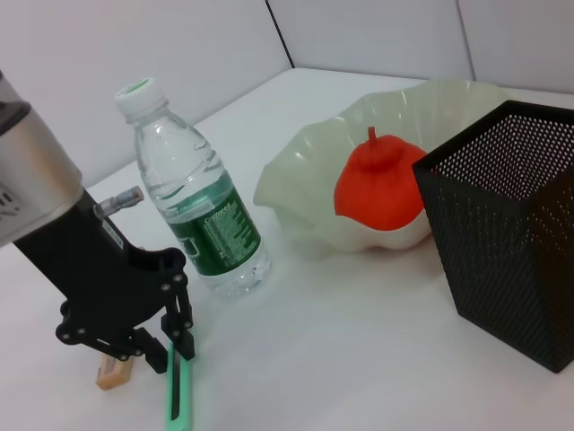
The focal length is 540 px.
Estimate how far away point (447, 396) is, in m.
0.293
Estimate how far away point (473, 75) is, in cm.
58.6
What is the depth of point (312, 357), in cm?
35.4
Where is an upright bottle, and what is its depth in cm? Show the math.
Position in the image: (194, 211)
Edges: (130, 86), (250, 290)
Size in pixels = sqrt((250 - 130)**2 + (290 - 86)**2) = 237 px
Real size ~ 17.9 cm
Distance from the camera = focal length * real size / size in pixels = 540 * 17.9 / 237 = 40.8 cm
